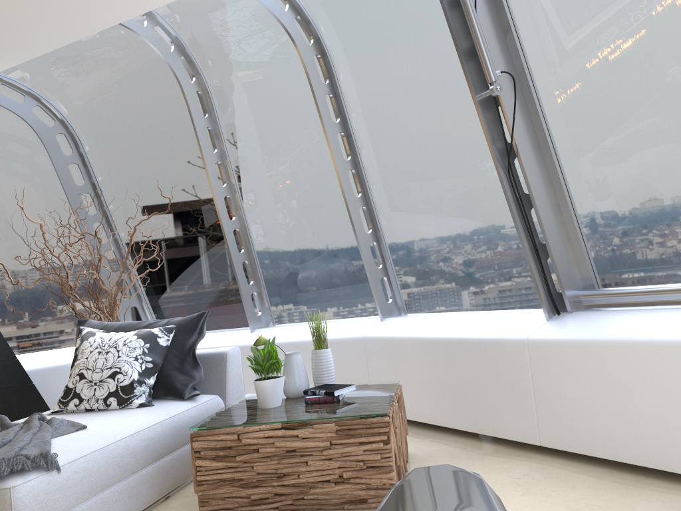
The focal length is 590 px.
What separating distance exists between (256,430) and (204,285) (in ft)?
9.96

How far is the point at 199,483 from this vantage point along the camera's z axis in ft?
9.17

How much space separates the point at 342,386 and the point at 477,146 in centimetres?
170

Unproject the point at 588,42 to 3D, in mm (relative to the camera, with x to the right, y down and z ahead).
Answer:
(1219, -1046, 2903)

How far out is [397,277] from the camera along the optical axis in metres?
4.78

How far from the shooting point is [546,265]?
3316mm

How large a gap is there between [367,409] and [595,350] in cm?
113

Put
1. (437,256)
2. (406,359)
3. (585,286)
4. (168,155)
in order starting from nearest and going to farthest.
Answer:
(585,286) < (406,359) < (437,256) < (168,155)

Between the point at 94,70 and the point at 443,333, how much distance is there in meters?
3.73

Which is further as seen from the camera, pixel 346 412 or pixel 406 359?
pixel 406 359

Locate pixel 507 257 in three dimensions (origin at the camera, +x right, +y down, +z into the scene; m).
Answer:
(1.07, 0.01, 3.79)

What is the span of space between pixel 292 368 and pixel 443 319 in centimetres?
126

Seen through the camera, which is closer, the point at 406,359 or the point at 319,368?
the point at 319,368

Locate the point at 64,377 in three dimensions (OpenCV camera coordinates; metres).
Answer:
(-2.36, 1.05, 5.06)

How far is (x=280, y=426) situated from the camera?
108 inches

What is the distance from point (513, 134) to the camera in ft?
10.4

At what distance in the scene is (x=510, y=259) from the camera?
149 inches

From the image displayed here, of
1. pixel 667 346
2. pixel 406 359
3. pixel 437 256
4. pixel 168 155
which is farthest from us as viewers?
pixel 168 155

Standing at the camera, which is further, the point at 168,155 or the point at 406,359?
the point at 168,155

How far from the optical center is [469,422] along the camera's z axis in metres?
3.58

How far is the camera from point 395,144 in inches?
168

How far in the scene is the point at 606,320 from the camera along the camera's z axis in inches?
117

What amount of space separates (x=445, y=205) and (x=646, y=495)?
7.08ft
